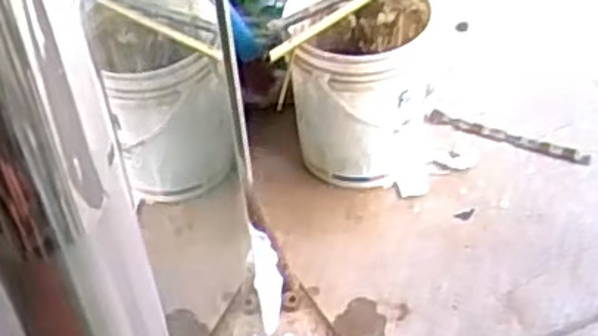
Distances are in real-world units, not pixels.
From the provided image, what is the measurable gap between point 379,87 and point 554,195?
1.524ft

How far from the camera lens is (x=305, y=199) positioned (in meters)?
1.969

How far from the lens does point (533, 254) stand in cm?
177.0

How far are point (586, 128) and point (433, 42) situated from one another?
1.557 feet

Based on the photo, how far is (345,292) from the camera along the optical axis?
5.777ft

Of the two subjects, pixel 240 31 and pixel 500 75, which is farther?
pixel 500 75

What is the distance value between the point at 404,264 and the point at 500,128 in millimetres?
431

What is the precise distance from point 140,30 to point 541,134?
0.922 m

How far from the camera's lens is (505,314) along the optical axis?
5.581ft

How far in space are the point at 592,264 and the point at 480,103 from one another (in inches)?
20.59

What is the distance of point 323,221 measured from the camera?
1.925 meters

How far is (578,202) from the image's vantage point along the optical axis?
1866 mm

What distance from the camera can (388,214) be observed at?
6.292ft

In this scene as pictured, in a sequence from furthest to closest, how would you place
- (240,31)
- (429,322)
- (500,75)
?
(500,75) → (240,31) → (429,322)

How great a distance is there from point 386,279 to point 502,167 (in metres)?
0.385

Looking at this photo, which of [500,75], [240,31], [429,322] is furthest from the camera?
[500,75]

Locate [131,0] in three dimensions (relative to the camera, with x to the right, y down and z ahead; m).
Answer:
(-0.378, -0.378, 2.003)

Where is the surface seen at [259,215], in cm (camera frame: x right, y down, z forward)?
(-7.2, 8.9, 165.1)

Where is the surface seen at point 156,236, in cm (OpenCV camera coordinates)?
(-28.8, 13.9, 180.2)

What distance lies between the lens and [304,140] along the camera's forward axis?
1919mm

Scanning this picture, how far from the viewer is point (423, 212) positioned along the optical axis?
1896mm

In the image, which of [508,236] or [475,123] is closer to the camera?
[508,236]
